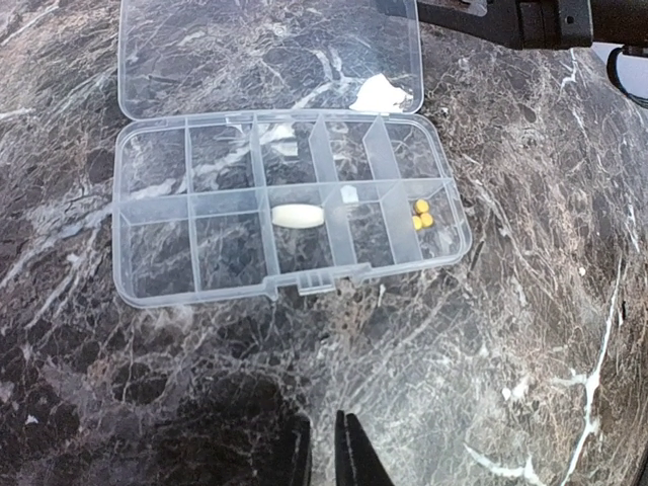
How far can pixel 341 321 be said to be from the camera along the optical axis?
4.86 inches

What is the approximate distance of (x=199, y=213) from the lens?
123mm

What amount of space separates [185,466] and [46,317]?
7.2 cm

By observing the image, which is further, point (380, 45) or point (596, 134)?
point (596, 134)

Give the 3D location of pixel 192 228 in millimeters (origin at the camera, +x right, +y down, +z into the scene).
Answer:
(-44, -6, 120)

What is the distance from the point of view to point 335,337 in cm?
12.1

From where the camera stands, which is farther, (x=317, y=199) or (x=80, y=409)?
(x=317, y=199)

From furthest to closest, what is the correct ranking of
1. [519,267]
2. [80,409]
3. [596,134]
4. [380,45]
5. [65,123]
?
[596,134] > [380,45] > [519,267] > [65,123] > [80,409]

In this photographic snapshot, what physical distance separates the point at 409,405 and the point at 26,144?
19.4 centimetres

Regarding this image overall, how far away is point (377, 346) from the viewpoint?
124 millimetres

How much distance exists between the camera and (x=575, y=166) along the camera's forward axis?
194 mm

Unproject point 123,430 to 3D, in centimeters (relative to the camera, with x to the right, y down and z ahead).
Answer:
(-6.5, 6.3, 9.3)

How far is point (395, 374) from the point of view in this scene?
0.122 metres

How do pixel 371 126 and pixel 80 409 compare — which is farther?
pixel 371 126

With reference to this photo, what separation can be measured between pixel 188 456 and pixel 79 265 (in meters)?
0.077

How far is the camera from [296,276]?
106 mm

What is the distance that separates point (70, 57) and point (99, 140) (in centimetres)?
6.3

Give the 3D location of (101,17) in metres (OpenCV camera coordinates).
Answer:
(-0.119, -0.126, 0.139)

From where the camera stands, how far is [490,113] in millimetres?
182

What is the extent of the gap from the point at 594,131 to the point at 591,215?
10.2 cm

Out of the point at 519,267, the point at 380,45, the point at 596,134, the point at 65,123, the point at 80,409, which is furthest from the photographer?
the point at 596,134

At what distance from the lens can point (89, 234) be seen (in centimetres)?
11.0

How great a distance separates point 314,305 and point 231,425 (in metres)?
0.052
